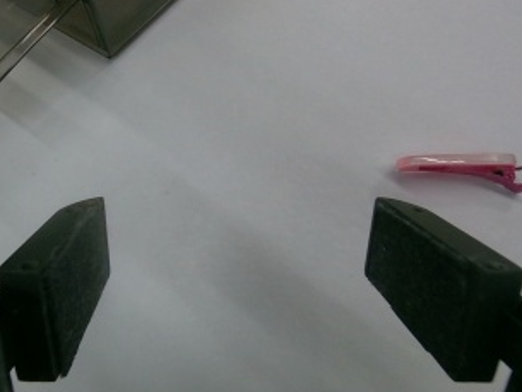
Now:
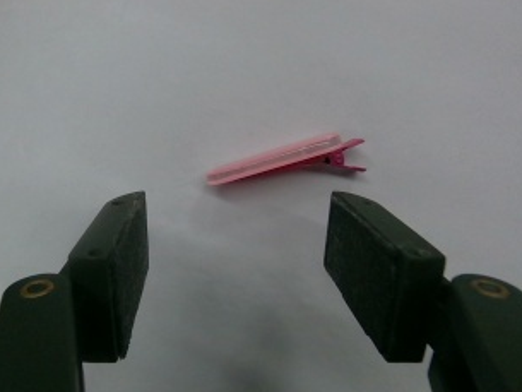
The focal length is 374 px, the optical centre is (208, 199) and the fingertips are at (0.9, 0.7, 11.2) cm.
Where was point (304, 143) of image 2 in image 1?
[480, 155]
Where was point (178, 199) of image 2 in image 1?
[363, 176]
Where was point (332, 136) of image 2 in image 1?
[504, 158]
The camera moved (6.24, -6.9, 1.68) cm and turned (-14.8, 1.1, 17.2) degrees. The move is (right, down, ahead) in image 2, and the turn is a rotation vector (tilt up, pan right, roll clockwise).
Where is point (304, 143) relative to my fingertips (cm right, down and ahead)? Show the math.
Same point in image 1: (480, 155)
Lens distortion: small
Without the rotation = (480, 155) rotated by (14.8, -1.1, -17.2) degrees = (453, -33)
Shift in y = -33 - 143 = -176 px
Pixels from centre = -33 - 199 = -232 px
Depth = (focal length * move down - pixels from centre * move ahead) / shift = (374 * (-6.9) - (-232) * 1.68) / (-176) = (-2580.6 - (-389.76)) / (-176) = -2190.84 / (-176) = 12.4 cm
Right of the camera = (x - centre x) * depth / focal length = (304 - 208) * 12.4 / 374 = 3.2 cm
Down from the camera = (y - centre y) * depth / focal length = (143 - 199) * 12.4 / 374 = -1.9 cm
From the fingertips = (right, down, depth) - fingertips = (3.2, -1.9, 12.4) - (0.9, 0.7, 11.2) = (2.3, -2.6, 1.2) cm
Is that point where the fingertips would close? no
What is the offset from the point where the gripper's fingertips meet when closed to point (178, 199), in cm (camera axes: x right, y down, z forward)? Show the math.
Same point in image 1: (363, 176)
Lens distortion: small
Without the rotation = (363, 176) rotated by (14.8, -1.1, -17.2) degrees = (335, 29)
Shift in y = 29 - 199 = -170 px
Pixels from centre = 29 - 199 = -170 px
Depth = (focal length * move down - pixels from centre * move ahead) / shift = (374 * (-6.9) - (-170) * 1.68) / (-170) = (-2580.6 - (-285.6)) / (-170) = -2295 / (-170) = 13.5 cm
Right of the camera = (x - centre x) * depth / focal length = (178 - 208) * 13.5 / 374 = -1.1 cm
Down from the camera = (y - centre y) * depth / focal length = (199 - 199) * 13.5 / 374 = 0.0 cm
From the fingertips = (right, down, depth) - fingertips = (-1.1, 0.0, 13.5) - (0.9, 0.7, 11.2) = (-2.0, -0.7, 2.3) cm
Is that point where the fingertips would close? no
